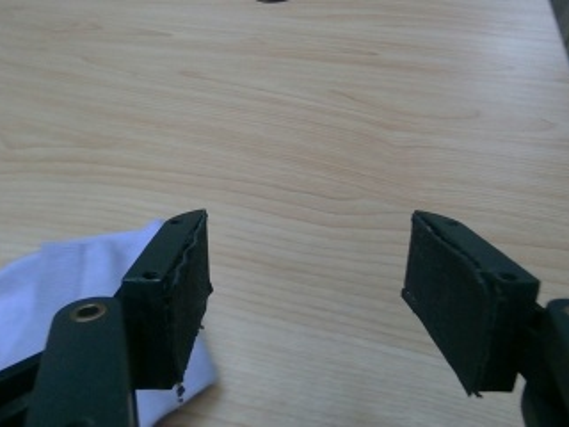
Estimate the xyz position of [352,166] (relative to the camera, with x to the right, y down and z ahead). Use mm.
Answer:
(39, -27, 222)

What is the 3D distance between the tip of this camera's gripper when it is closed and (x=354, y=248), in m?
0.080

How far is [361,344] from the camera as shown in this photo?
6.17 inches

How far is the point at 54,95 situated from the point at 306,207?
0.698ft

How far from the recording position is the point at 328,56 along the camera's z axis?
0.300 m

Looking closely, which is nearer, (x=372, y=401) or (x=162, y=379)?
(x=162, y=379)

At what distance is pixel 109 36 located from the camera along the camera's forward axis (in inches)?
13.13

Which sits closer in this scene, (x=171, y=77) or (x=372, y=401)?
(x=372, y=401)

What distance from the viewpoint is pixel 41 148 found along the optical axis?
0.240m

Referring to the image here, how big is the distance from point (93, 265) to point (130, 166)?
0.240 ft

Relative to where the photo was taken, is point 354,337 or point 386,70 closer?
point 354,337

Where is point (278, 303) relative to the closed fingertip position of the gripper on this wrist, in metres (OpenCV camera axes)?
(-0.009, 0.033, 0.057)

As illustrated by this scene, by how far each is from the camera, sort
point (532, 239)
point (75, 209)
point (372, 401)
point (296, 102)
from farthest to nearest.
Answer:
point (296, 102)
point (75, 209)
point (532, 239)
point (372, 401)

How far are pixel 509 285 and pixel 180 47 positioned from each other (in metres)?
0.317

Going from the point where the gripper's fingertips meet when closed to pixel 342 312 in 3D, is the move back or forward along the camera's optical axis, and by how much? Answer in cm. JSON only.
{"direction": "forward", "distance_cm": 5.3}

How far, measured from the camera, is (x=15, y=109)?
269mm

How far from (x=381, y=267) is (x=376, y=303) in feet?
0.060

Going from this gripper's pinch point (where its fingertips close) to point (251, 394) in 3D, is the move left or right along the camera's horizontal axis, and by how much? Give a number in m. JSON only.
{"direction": "left", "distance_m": 0.018}

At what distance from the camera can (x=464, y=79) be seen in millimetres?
274

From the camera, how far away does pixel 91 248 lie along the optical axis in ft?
0.598

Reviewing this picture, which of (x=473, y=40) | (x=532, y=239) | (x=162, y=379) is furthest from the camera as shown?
(x=473, y=40)

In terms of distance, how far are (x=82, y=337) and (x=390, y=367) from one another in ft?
0.404

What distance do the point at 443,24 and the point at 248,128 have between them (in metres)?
0.206

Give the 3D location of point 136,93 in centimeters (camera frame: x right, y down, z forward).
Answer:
(-10.7, -8.7, 27.6)

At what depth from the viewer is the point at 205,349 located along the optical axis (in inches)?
6.00

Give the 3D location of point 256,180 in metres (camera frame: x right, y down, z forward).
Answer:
(-0.015, -0.018, 0.217)

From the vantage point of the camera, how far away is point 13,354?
0.153 m
